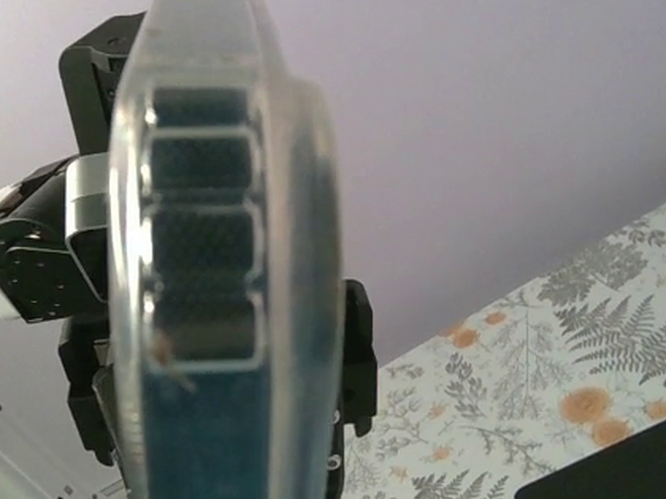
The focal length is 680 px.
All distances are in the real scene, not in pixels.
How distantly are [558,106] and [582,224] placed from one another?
0.482ft

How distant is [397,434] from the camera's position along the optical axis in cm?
71.1

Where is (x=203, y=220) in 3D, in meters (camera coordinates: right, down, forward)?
(-0.010, -0.002, 0.049)

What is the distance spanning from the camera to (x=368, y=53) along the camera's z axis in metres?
0.744

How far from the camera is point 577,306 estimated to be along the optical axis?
738 mm

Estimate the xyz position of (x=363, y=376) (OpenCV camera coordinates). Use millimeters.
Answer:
(10, 45, 244)

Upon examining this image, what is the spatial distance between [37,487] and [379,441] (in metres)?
0.355

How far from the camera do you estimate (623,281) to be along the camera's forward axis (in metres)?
0.732

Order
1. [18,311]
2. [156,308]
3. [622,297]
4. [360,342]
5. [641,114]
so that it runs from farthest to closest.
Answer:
[641,114], [622,297], [18,311], [360,342], [156,308]

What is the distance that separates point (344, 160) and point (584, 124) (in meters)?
0.268

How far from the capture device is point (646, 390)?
2.000 ft

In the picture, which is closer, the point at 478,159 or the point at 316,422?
the point at 316,422

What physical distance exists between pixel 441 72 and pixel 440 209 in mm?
156

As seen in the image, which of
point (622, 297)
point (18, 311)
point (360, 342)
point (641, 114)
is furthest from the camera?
point (641, 114)

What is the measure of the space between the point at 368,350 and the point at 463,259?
2.068 feet

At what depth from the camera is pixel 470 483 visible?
0.615m

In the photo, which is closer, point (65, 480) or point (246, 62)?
point (246, 62)

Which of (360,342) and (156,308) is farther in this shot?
(360,342)

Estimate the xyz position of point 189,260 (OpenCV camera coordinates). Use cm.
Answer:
(-1.1, 0.1, 4.9)

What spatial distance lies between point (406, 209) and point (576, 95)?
0.217 m

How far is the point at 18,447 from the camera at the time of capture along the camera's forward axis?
488 millimetres

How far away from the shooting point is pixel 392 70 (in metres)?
0.757

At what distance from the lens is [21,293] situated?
1.025 ft
